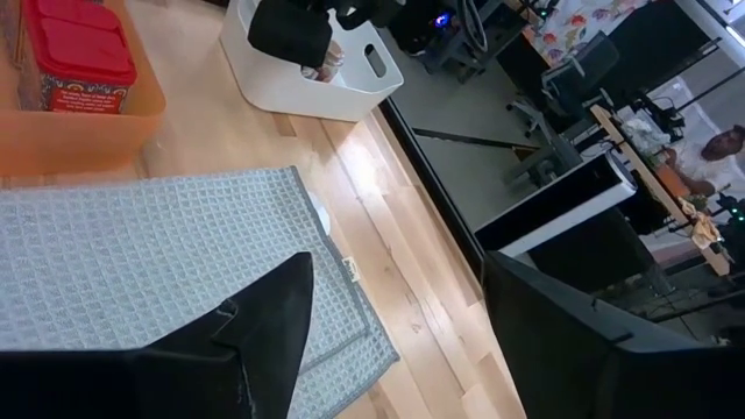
<question>How far must you still advance to be level with the white bin at pixel column 342, row 99 (centimetres)? Roughly is fine.</question>
<answer>about 37 centimetres</answer>
<question>What forward advance puts the fingertips level with the orange bin at pixel column 52, row 143 (centimetres)? Roughly is fine.</question>
<answer>about 13 centimetres</answer>
<question>gripper has to go right for the orange bin at pixel column 52, row 143? Write 1 for yes and 0 for no.</question>
<answer>0</answer>
<question>The white bin at pixel column 342, row 99 is the target. How far do I shift sideways and vertically to align (centimetres)? Roughly is fine.</question>
<answer>left 5 centimetres; up 2 centimetres</answer>
